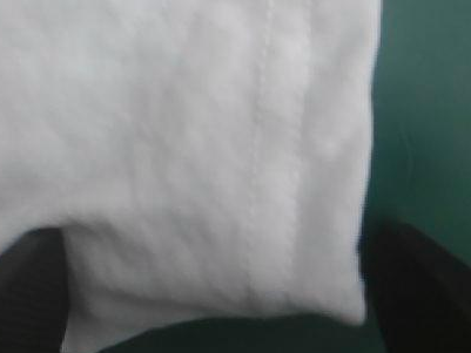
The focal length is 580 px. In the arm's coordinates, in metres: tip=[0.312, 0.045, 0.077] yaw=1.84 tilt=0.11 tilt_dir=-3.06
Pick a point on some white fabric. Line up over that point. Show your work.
White fabric: pixel (119, 52)
Where the gripper would land: (214, 265)
Error right in the picture ≈ -0.020 m
Error up in the picture ≈ 0.045 m
Picture right, in the arm's axes = (cos(yaw), sin(yaw)) = (cos(1.84), sin(1.84)) = (-0.266, 0.964)
Picture up, in the arm's axes = (-sin(yaw), cos(yaw)) = (-0.964, -0.266)
Move = error right × picture right + error up × picture up = -0.020 × (-0.266, 0.964) + 0.045 × (-0.964, -0.266) = (-0.038, -0.031) m
Goal = tip + move = (0.312, 0.045) + (-0.038, -0.031) = (0.274, 0.014) m
Length of the move = √((-0.038)² + (-0.031)²) = 0.049 m
Lined up before the move (within 0.02 m)? 0.049 ≥ 0.02, so no
